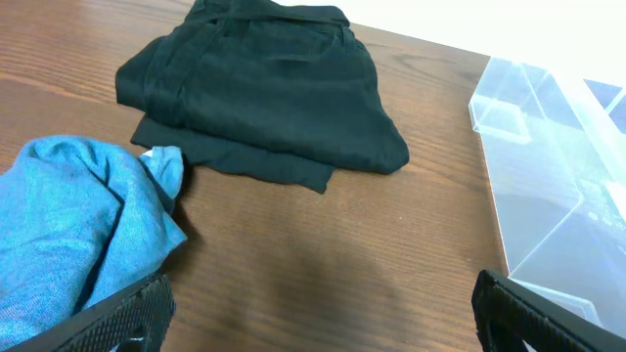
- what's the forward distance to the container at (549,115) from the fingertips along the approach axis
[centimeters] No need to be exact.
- 16 cm.
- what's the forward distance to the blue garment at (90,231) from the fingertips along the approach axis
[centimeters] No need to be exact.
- 6 cm.
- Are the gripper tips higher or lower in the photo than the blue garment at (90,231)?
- Lower.
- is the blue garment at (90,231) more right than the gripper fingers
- No.
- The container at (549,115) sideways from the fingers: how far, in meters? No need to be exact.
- 0.18 m to the right.
